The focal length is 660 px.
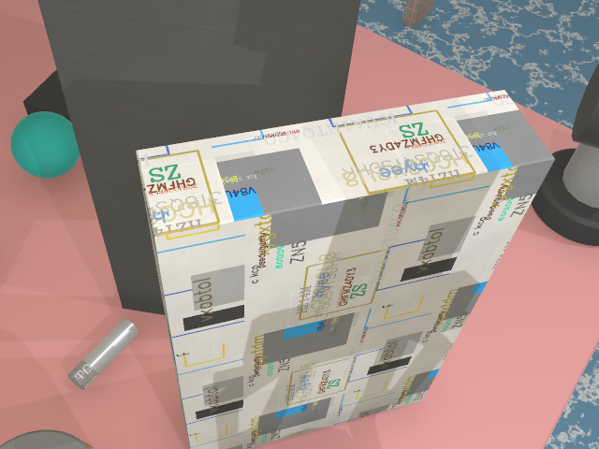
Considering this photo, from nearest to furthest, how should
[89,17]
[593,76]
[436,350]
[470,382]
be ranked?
[89,17]
[436,350]
[470,382]
[593,76]

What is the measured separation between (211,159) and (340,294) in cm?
11.1

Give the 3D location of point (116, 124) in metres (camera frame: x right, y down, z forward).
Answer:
(-0.113, -0.062, 0.403)

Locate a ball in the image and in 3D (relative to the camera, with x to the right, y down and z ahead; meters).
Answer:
[45, 144], at (-0.243, -0.077, 0.624)

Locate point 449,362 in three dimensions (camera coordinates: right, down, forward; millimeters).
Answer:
(132, 121, 577)

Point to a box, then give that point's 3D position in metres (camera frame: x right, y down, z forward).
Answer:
(330, 258), at (0.016, 0.017, 0.331)

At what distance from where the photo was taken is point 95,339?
566mm

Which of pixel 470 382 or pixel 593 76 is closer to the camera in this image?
pixel 470 382

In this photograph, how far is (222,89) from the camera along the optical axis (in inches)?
14.54

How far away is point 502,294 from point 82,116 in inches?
16.41

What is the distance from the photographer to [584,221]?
64.5cm

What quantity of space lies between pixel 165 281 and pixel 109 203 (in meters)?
0.185

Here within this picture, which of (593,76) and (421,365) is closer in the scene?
(421,365)

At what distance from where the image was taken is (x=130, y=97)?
1.259ft

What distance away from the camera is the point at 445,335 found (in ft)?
1.492

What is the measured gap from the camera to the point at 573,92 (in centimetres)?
198.0

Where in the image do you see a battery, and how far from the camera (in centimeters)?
(103, 354), 53.9 centimeters

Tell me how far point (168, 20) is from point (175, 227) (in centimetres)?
12.4

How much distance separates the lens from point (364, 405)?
519mm

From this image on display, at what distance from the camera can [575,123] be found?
2.075ft
